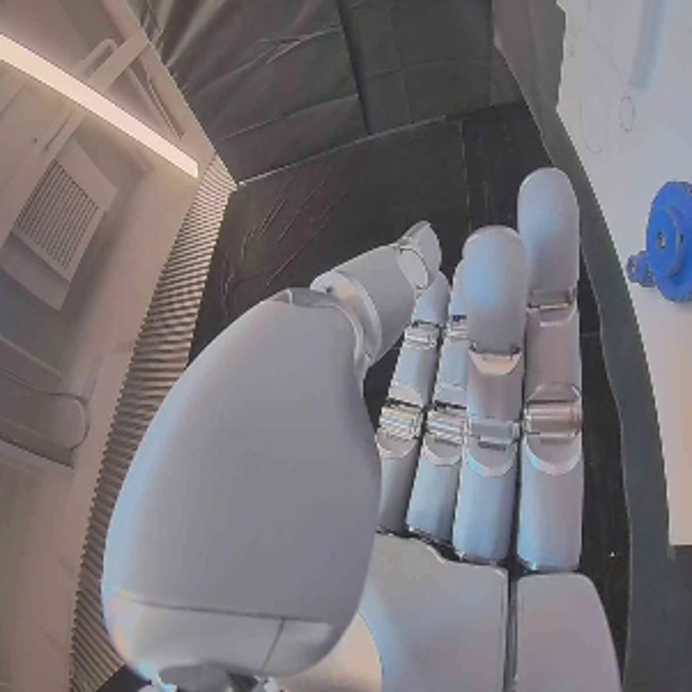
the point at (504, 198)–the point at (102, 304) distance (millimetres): 2113
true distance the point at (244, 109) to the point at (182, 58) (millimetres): 324
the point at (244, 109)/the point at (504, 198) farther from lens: point at (244, 109)
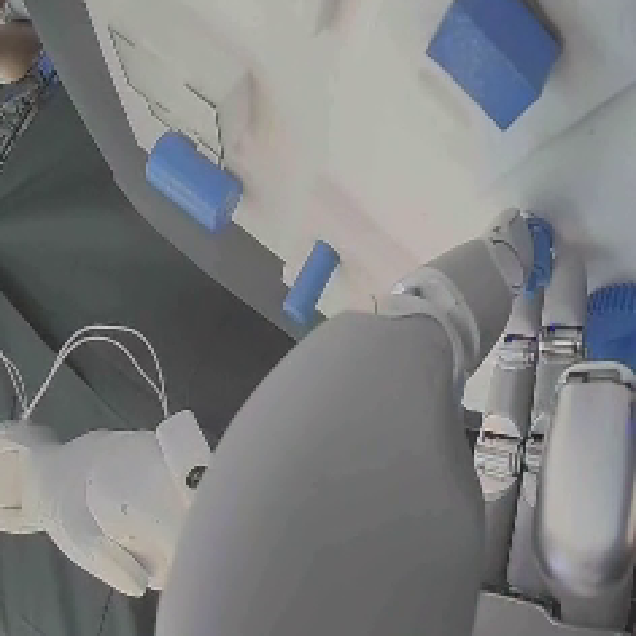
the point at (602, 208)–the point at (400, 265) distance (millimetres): 115
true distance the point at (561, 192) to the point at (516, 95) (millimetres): 48
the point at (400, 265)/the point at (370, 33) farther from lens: point at (400, 265)
